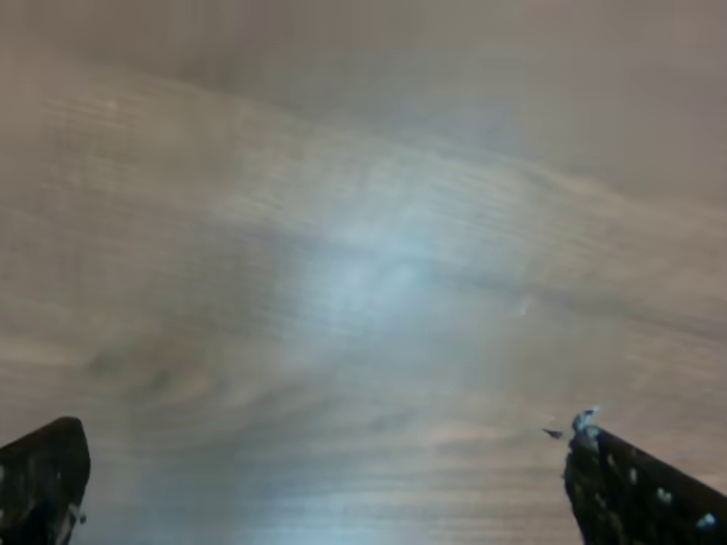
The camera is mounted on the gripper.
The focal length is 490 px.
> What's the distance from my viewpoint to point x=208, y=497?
It's roughly 10.9 in from the lens.
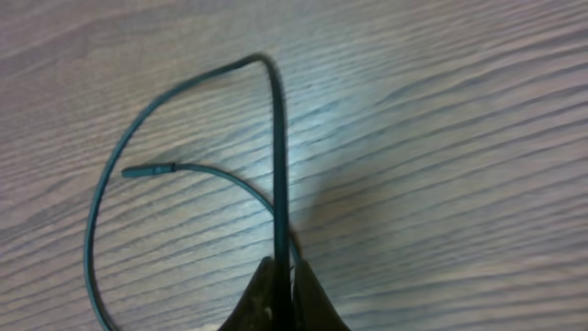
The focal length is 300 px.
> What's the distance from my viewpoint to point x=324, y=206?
It's roughly 7.4 in from the lens.
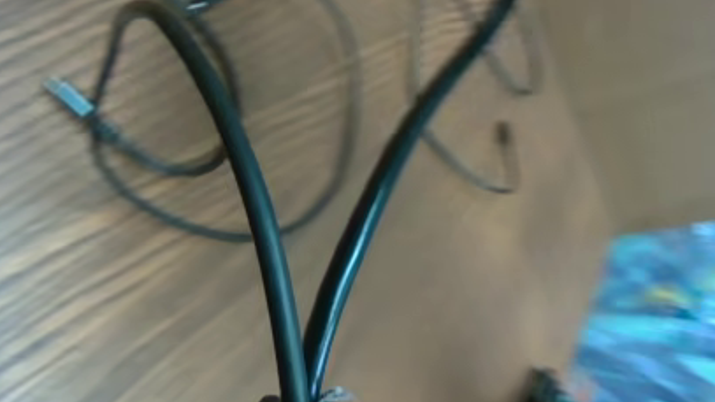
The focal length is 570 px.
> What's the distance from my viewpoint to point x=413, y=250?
It's roughly 18.9 in from the lens.
